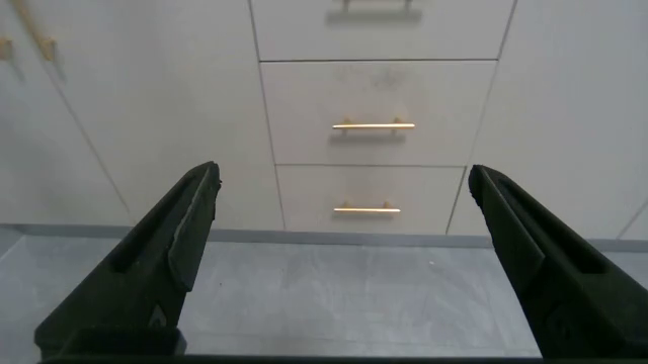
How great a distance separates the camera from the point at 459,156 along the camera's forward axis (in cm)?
69.9

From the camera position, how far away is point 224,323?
2.496 feet

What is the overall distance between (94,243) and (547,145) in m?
1.207

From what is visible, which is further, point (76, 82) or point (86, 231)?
point (86, 231)

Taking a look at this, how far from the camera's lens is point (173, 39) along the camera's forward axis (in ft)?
1.842

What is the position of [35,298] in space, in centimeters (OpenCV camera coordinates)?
(-74.3, 30.3, 84.5)

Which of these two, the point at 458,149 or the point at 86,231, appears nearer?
the point at 458,149

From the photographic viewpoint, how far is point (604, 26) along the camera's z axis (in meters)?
0.524

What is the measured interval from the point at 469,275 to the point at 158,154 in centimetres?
80.5

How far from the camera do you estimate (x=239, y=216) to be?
856mm

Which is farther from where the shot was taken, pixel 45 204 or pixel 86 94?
pixel 45 204

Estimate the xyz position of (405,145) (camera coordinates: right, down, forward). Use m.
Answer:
(0.170, -0.076, 0.684)

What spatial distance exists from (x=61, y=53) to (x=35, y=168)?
1.150 ft

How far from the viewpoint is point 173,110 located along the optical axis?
2.143ft

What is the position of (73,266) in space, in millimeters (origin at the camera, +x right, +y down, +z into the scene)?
(-698, 237, 914)

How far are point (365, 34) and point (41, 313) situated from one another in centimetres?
100.1

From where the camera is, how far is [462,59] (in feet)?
1.853

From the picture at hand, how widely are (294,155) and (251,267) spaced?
355 mm

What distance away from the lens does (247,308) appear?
30.94 inches

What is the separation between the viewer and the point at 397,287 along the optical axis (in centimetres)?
81.4

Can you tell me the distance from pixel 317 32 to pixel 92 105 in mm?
474
